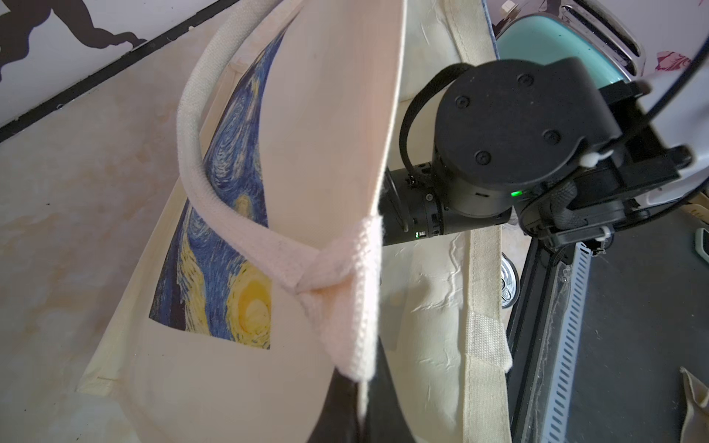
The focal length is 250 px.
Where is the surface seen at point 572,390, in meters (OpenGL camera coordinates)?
(0.342, -0.264, -0.392)

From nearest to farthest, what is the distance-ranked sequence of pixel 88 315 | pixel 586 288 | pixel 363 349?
pixel 363 349 → pixel 88 315 → pixel 586 288

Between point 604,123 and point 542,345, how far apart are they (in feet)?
1.402

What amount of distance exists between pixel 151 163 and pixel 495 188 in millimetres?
414

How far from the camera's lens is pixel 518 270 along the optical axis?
1.449 feet

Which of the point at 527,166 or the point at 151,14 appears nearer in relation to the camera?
the point at 527,166

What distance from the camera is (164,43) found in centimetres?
41.9

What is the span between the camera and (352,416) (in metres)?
0.062

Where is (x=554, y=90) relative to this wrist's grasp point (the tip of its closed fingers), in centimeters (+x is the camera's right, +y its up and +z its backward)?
(9.1, 10.3, -1.9)

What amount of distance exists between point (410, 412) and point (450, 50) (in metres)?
0.287

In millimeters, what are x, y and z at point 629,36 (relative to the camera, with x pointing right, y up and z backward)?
(475, 288, -429)

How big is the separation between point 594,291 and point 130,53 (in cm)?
90.3

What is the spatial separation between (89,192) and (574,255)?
2.583 ft

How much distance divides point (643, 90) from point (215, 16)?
58.6 centimetres

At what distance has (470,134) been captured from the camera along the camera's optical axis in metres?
0.119

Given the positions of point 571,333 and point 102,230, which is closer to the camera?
point 102,230

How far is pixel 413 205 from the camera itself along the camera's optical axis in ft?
0.583

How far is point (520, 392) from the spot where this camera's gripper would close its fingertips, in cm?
41.8

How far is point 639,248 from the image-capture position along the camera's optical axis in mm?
543

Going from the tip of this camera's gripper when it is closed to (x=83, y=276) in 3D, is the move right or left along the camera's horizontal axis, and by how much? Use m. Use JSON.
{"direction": "left", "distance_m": 0.310}

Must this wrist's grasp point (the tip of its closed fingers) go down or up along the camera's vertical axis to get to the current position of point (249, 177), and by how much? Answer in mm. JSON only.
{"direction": "up", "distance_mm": 71}

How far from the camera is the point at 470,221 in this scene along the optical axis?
18.0cm

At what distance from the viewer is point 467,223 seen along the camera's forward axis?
0.595 feet

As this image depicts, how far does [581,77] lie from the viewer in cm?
11.3

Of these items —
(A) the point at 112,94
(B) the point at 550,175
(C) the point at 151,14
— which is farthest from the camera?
(C) the point at 151,14

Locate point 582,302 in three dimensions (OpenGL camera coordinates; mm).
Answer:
(415, -154, -455)

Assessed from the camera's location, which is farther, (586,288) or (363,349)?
(586,288)
